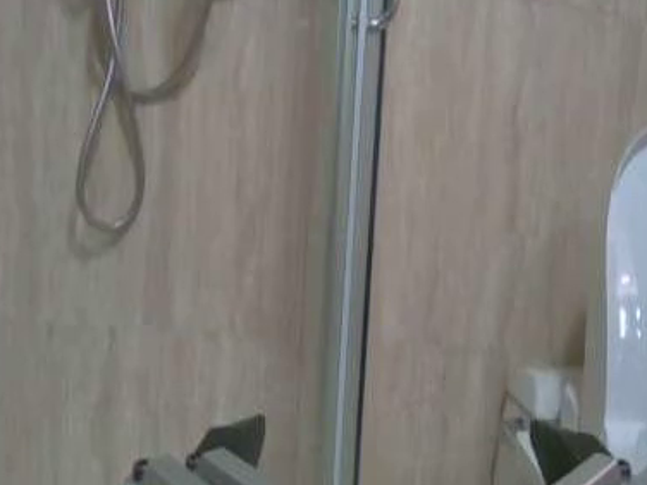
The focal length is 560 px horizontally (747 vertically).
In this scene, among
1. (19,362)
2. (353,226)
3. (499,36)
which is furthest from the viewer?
(499,36)

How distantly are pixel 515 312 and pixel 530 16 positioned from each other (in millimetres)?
478

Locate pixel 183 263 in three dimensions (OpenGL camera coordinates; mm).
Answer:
(-262, -31, -1087)

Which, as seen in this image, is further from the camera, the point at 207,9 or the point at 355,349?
the point at 207,9

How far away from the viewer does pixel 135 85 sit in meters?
1.077

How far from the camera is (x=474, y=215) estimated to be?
1157mm

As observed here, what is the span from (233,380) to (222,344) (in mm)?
56

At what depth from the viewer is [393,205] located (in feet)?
3.730

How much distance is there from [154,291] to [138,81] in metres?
0.294

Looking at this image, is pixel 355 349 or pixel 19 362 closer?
pixel 355 349

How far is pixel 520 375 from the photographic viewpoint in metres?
1.093

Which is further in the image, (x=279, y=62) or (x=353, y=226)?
(x=279, y=62)

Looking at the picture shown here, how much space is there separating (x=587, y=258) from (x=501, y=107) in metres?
0.317

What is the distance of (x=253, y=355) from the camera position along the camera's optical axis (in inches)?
43.49

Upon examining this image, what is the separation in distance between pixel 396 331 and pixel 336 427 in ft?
1.247

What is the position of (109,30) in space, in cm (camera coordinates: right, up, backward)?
(-39.0, 29.2, -106.9)

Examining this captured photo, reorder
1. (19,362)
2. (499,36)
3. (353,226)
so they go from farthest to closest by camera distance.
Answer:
(499,36) → (19,362) → (353,226)

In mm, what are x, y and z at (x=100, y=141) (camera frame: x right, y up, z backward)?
(-406, 138, -1068)

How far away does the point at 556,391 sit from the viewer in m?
1.047

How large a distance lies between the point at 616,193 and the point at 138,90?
881 mm

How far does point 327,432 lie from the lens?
80.5 cm

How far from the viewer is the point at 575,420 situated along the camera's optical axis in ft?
3.167

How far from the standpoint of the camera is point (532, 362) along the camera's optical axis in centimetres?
117.2
